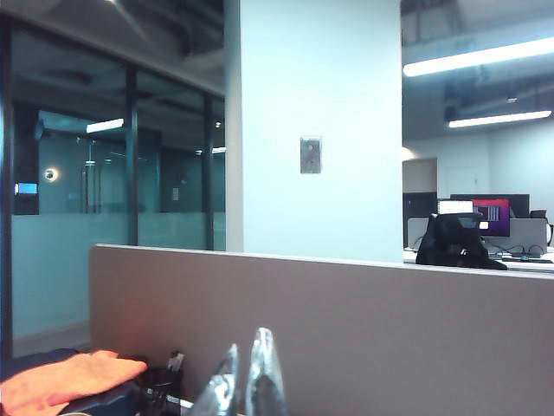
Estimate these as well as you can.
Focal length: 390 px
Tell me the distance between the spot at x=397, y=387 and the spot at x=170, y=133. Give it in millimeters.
3844 mm.
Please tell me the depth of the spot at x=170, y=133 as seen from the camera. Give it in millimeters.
4058 mm.
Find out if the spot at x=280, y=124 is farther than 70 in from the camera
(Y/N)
Y.
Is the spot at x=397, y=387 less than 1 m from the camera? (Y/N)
Y.
